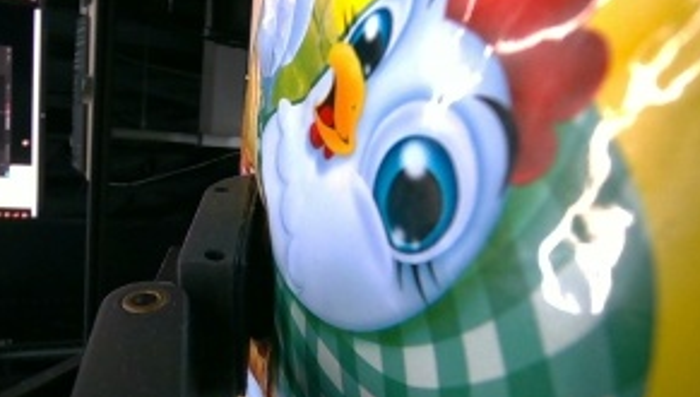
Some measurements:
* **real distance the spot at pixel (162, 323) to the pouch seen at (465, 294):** 45 millimeters
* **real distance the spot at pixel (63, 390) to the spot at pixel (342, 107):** 60 millimeters
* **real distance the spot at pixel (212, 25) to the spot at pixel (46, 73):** 750 millimeters
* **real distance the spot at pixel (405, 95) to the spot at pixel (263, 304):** 55 millimeters
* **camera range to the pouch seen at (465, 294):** 57 millimeters
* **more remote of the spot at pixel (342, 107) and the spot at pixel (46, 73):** The spot at pixel (46, 73)
